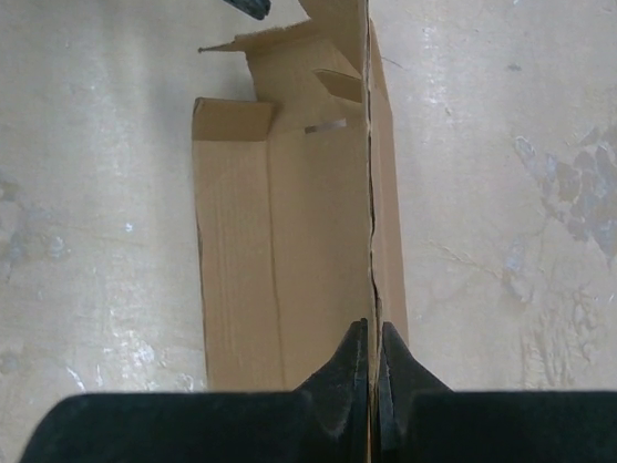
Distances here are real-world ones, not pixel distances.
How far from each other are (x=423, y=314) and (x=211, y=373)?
0.146 metres

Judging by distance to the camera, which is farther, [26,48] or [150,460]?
[26,48]

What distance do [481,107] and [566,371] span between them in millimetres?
202

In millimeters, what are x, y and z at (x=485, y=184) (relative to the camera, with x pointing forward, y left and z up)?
(332, -127, 34)

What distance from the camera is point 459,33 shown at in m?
0.340

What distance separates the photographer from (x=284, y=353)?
0.323 metres

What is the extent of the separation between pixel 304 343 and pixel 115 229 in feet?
0.464

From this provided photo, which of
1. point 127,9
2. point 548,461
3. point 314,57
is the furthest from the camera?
point 127,9

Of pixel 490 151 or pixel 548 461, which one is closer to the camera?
pixel 548 461

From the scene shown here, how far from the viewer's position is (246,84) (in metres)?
0.335

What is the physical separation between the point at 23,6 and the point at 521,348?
1.325ft

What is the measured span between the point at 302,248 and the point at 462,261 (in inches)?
4.41

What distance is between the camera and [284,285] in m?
0.324

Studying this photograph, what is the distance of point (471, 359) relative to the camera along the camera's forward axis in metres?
0.324

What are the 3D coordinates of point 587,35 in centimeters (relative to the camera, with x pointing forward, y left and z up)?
(34.1, -21.3, 15.1)

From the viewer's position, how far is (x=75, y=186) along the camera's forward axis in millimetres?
330

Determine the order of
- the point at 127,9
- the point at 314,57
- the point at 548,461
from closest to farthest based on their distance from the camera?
the point at 548,461, the point at 314,57, the point at 127,9

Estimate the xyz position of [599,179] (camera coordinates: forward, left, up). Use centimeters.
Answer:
(33.4, -21.8, 3.9)

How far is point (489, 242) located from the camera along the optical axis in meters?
0.330

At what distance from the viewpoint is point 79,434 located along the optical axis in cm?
3.6

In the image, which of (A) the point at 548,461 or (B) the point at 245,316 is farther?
(B) the point at 245,316

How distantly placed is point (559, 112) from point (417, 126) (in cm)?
11.2

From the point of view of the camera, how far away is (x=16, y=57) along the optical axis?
335mm
